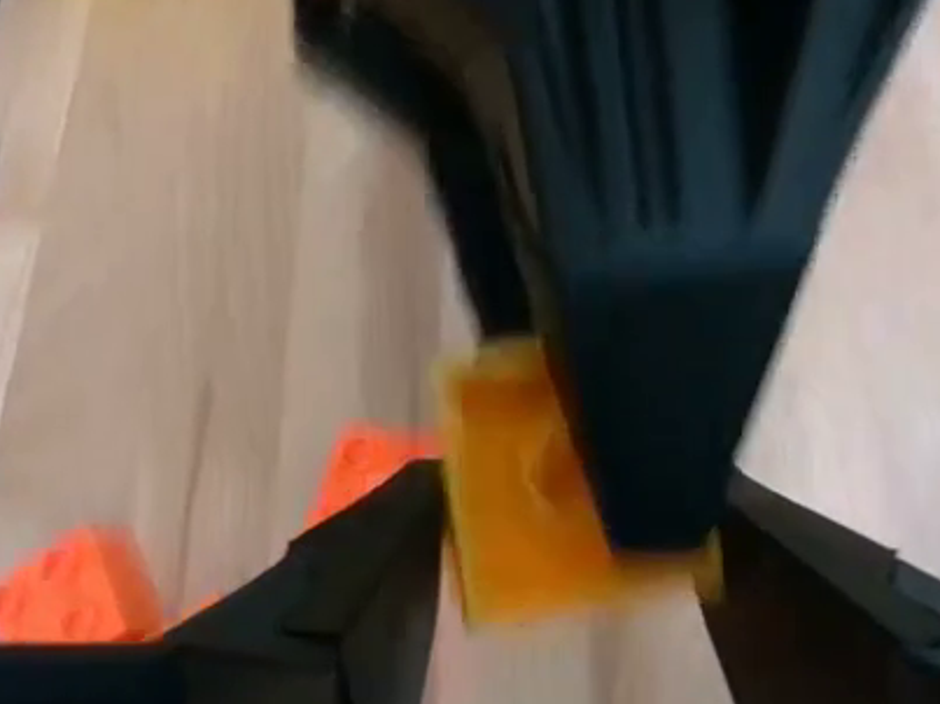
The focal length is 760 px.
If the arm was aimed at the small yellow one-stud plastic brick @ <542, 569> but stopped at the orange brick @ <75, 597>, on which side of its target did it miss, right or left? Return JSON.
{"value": "left"}
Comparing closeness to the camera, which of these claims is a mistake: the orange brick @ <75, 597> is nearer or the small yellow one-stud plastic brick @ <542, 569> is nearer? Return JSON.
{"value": "the orange brick is nearer"}
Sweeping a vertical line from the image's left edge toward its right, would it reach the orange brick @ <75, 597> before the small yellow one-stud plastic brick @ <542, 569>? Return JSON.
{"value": "yes"}
